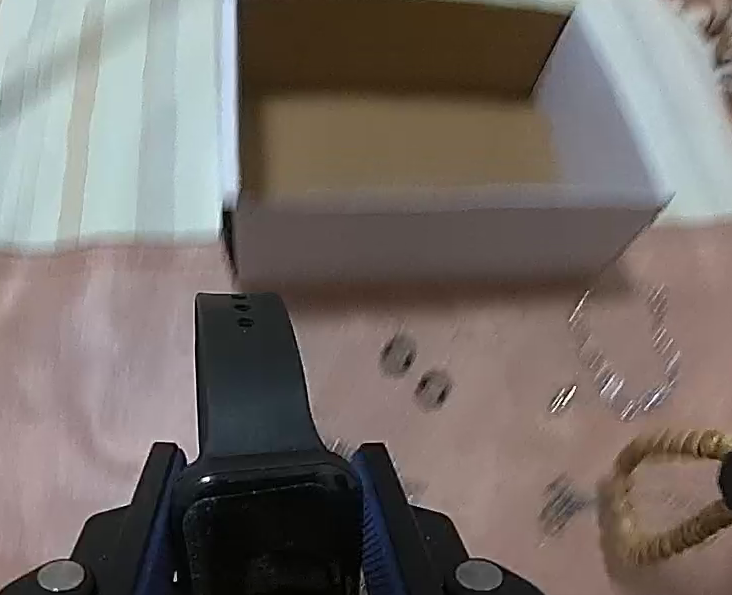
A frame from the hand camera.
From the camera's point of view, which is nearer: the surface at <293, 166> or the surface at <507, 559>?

The surface at <507, 559>.

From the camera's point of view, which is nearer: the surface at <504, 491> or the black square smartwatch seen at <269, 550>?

The black square smartwatch seen at <269, 550>.

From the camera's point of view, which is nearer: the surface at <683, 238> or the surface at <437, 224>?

The surface at <437, 224>.

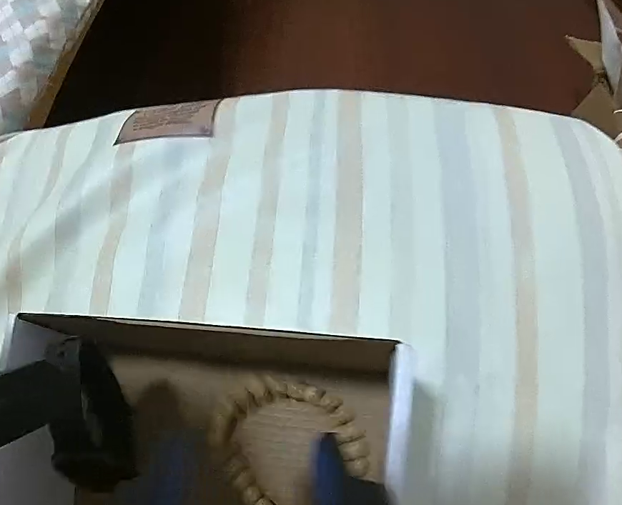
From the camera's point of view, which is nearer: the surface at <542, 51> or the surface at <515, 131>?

The surface at <515, 131>.

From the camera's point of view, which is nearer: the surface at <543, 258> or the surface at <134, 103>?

The surface at <543, 258>.

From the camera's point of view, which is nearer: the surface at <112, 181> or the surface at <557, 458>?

The surface at <557, 458>.

